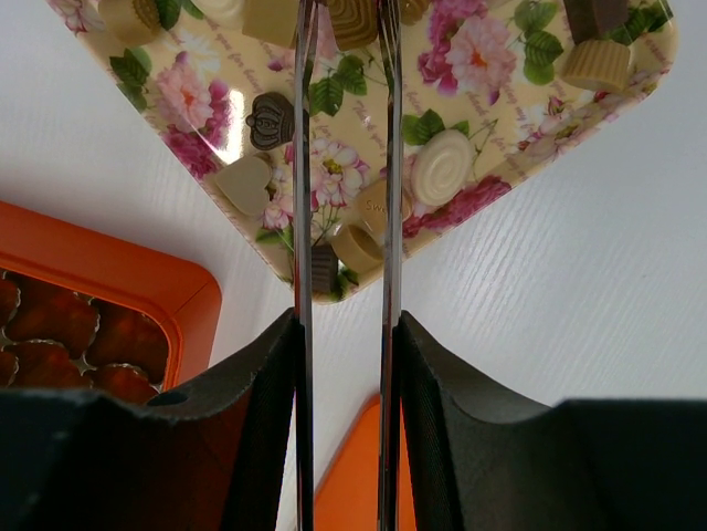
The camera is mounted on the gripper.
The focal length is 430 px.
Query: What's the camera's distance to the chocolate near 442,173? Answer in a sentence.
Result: That's 20.5 cm.
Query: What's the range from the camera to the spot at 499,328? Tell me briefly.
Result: Estimated at 24.6 cm.
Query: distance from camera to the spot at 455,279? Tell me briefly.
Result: Around 23.9 cm.
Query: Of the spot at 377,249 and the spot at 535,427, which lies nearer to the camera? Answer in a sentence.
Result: The spot at 535,427 sits closer.
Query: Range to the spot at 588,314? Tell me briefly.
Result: Close to 23.9 cm.
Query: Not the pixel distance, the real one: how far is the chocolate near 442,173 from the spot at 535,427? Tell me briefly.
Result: 17.8 cm or so.
